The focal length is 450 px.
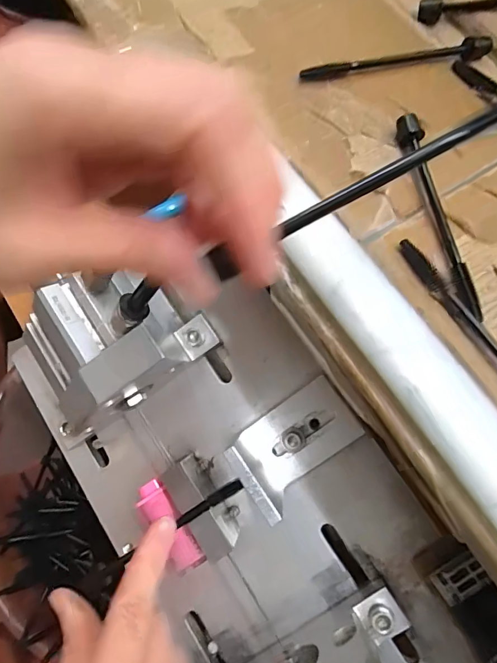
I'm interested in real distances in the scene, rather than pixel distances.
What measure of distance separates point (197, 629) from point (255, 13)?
0.34 m

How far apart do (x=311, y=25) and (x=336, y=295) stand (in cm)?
15.9

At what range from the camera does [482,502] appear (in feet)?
0.53

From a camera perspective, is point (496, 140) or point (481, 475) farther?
point (496, 140)

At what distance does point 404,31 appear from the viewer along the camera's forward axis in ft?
0.79

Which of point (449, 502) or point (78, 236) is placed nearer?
point (78, 236)

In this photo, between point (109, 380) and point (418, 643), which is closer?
point (109, 380)

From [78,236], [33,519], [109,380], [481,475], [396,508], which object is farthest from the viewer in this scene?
[33,519]

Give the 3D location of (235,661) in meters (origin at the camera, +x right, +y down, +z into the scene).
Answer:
(-0.008, 0.176, 0.248)

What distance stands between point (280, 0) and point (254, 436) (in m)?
0.24

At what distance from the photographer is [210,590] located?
0.25 m

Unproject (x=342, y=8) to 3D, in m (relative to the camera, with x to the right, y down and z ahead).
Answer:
(0.050, -0.175, 0.241)

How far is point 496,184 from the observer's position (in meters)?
0.21

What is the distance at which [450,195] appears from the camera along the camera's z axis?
209 mm

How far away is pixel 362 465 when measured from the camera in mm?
252

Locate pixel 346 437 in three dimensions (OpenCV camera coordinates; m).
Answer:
(0.051, 0.056, 0.247)

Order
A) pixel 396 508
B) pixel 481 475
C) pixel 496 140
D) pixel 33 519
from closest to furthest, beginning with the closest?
pixel 481 475 < pixel 496 140 < pixel 396 508 < pixel 33 519

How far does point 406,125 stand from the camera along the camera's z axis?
21.0cm

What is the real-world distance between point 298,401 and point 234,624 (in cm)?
12.5

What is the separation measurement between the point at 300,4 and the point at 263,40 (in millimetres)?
36

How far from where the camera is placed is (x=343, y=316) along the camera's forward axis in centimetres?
17.4

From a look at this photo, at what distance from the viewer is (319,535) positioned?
250 mm

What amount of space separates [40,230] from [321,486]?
20.2cm
